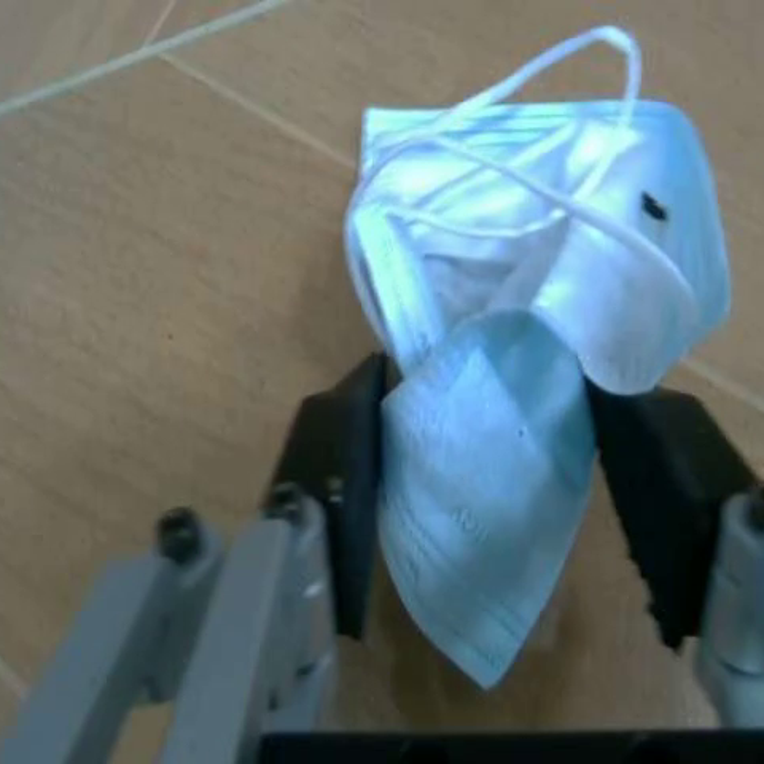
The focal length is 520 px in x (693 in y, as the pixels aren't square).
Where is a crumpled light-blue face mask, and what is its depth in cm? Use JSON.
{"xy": [518, 269], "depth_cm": 13.4}
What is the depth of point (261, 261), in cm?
17.2
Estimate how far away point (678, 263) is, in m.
0.13
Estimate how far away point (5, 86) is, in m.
0.20
